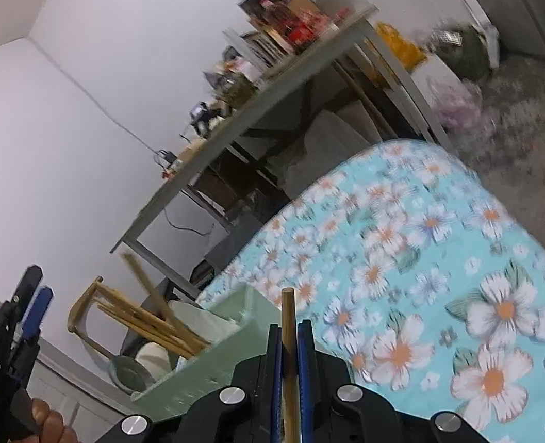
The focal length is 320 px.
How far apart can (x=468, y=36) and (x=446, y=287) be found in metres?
1.770

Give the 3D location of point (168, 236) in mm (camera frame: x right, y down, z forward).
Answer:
(-716, 93, 2114)

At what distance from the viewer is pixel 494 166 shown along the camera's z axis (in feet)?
3.203

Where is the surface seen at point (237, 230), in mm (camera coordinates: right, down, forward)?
(-137, 33, 1240)

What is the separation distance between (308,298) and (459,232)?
214mm

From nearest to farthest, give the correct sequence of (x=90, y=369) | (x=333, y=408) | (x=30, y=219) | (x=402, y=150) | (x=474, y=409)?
(x=333, y=408) → (x=474, y=409) → (x=402, y=150) → (x=90, y=369) → (x=30, y=219)

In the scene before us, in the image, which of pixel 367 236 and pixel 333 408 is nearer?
pixel 333 408

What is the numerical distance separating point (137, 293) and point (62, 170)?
92.2 centimetres

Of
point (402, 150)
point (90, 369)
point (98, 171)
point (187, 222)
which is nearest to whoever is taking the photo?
point (402, 150)

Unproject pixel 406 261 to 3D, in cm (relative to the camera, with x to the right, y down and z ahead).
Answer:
(14.4, 4.1, 31.9)

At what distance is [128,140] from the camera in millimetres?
2288

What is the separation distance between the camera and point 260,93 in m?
0.766

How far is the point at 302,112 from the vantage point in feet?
5.714

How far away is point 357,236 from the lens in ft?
1.380

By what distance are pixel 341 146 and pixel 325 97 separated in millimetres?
476

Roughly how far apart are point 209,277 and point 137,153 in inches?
47.46

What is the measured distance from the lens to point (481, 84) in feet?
4.610

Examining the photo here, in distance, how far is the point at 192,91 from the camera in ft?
6.814

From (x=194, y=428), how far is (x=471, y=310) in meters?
0.248

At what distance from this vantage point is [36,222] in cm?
137.0

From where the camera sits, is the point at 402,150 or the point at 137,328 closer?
the point at 137,328

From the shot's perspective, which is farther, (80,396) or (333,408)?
(80,396)

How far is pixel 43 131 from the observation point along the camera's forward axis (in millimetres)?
1671
